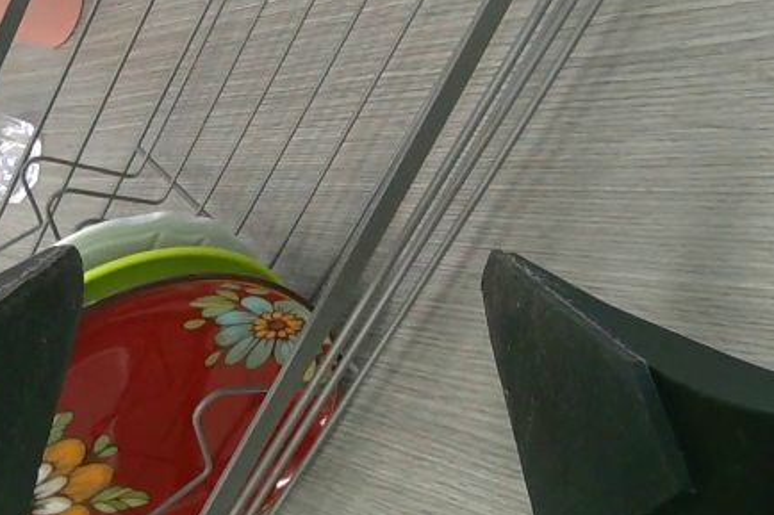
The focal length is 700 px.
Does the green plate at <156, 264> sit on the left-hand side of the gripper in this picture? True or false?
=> true
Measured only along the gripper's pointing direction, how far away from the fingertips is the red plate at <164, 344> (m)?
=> 0.037
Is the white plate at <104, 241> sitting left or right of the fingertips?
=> left
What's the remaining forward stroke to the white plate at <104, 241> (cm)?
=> 6.8
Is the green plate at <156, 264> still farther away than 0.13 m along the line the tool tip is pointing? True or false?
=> false
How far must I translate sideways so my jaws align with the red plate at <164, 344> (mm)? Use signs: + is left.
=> +44
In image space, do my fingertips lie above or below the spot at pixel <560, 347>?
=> above
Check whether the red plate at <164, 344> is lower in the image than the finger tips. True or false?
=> true
